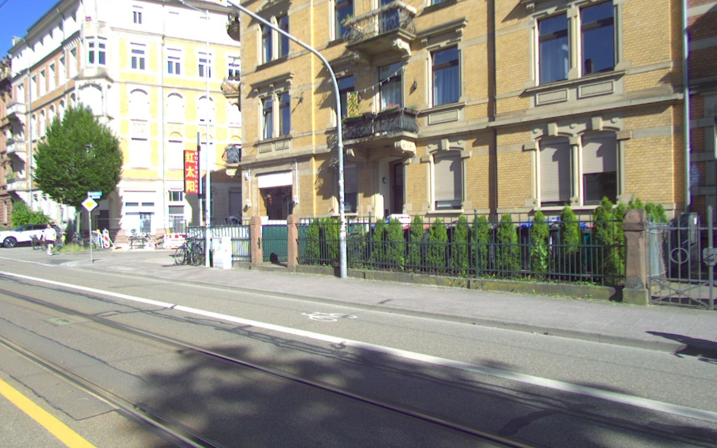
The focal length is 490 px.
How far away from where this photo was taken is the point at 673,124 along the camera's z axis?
538 inches

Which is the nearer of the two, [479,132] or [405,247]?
[405,247]

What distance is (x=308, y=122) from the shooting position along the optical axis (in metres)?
21.6

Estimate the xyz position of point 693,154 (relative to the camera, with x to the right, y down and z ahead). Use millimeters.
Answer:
(8452, -1725, 13495)

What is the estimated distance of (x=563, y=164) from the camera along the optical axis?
50.7 feet

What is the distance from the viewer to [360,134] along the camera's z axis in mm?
18842

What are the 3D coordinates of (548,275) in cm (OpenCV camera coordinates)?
(374, 100, 1024)

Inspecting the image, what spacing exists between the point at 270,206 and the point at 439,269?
17.4 meters

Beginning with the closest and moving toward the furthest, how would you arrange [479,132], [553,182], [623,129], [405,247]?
[405,247] < [623,129] < [553,182] < [479,132]

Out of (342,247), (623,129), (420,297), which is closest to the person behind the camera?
(420,297)

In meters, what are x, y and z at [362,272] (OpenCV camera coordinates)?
(0.09, 1.19, 12.50)

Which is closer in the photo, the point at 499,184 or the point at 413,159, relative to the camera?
the point at 499,184

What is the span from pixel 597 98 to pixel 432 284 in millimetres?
7808

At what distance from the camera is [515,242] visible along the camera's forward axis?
34.7 ft

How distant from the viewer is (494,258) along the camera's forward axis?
1071cm

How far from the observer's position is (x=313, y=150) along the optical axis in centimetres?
2154

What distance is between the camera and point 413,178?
1852 centimetres

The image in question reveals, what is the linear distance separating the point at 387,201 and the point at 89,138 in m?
21.8

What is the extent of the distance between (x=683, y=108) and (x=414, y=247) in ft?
26.1

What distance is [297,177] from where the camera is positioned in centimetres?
2208

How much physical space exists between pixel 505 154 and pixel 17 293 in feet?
47.0

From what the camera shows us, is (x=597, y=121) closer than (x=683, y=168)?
No

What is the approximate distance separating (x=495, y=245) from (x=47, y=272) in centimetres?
1570
